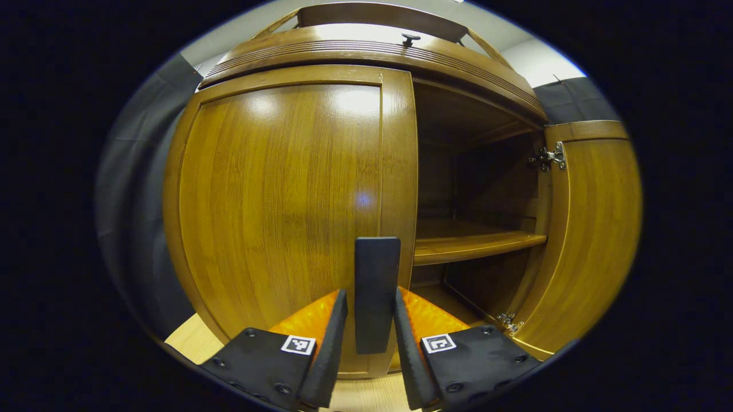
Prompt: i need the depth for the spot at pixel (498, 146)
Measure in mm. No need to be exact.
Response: The depth is 299mm.

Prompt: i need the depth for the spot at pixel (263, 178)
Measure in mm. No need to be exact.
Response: Roughly 140mm.

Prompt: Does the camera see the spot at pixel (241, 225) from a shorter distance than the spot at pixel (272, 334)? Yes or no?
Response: no

